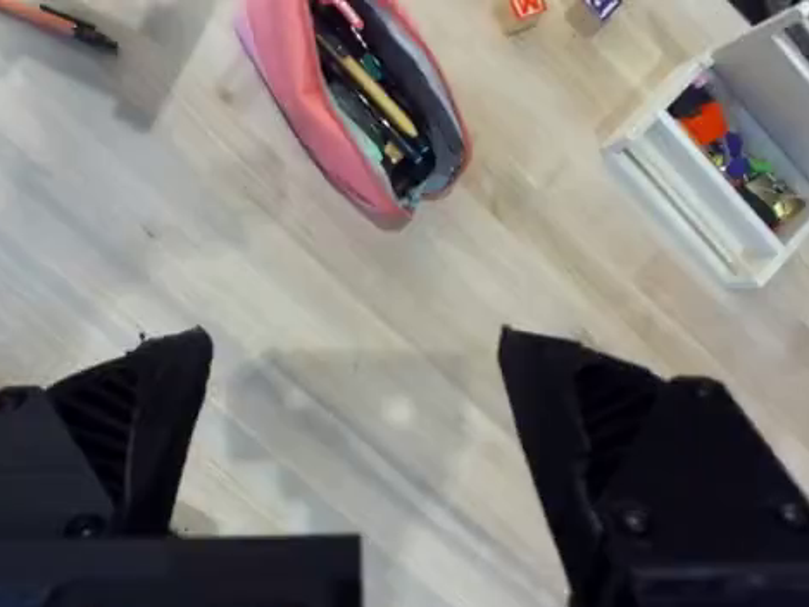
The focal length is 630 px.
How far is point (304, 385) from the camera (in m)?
0.533
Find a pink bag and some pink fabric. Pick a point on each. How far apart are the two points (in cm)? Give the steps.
Pink bag: pixel (287, 50), depth ≈ 46.7 cm
Pink fabric: pixel (356, 181), depth ≈ 50.1 cm
Gap in the image plane ≈ 10.4 cm
Depth gap = 50.1 - 46.7 = 3.4 cm
Total distance = √(gap in the image plane² + depth gap²) = √(10.4² + 3.4²) = 10.9 cm
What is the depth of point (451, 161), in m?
0.493
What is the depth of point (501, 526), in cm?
55.9
